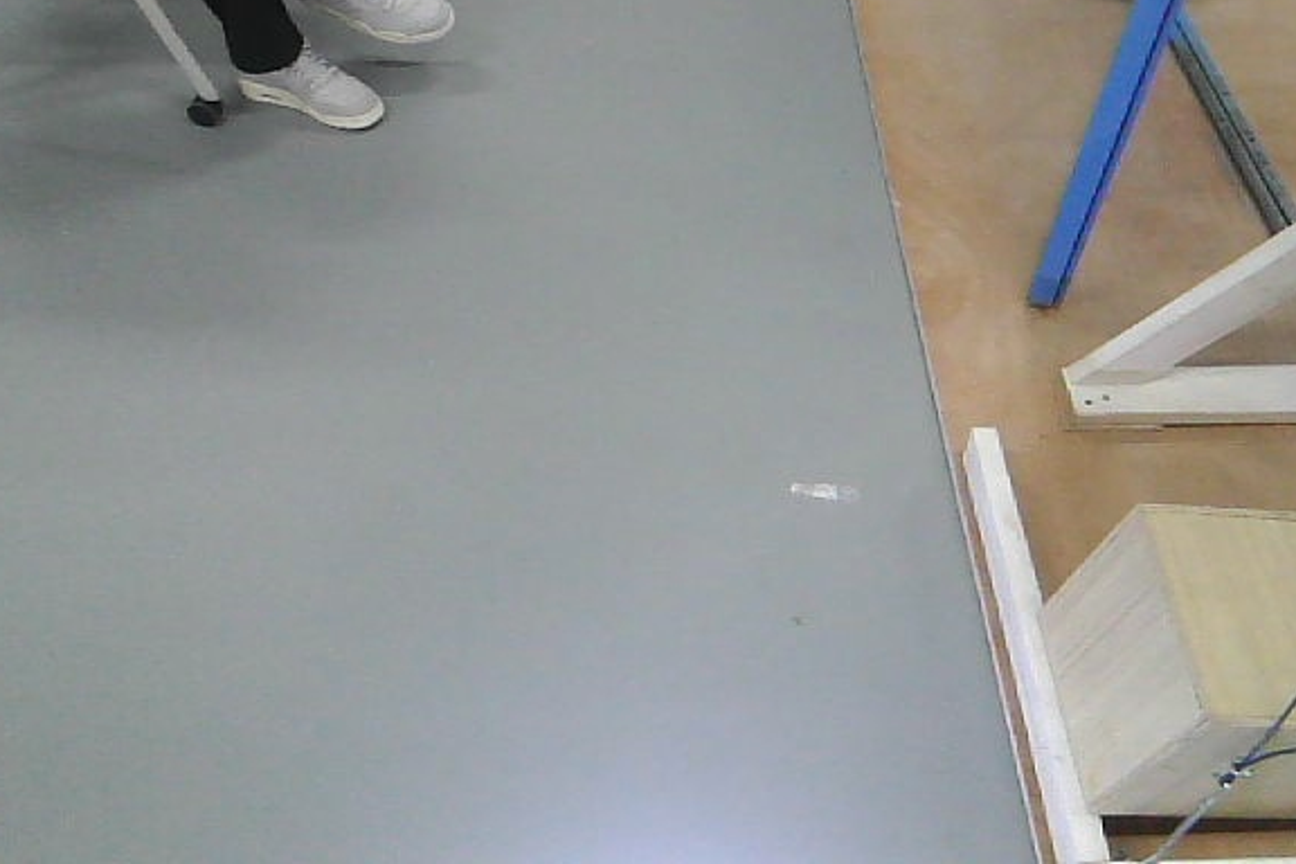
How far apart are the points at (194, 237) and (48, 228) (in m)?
0.25
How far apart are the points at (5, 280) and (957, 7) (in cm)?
175.3
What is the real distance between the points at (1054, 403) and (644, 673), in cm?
68.0
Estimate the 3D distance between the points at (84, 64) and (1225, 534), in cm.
205.7
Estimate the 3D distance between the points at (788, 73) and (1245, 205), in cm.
82.4
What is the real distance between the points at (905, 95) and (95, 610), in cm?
149.8
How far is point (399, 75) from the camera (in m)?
2.08
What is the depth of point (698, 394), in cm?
158.0
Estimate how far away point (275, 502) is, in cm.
150.2
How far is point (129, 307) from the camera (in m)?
1.73
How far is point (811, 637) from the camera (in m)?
1.35
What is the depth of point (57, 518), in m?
1.47
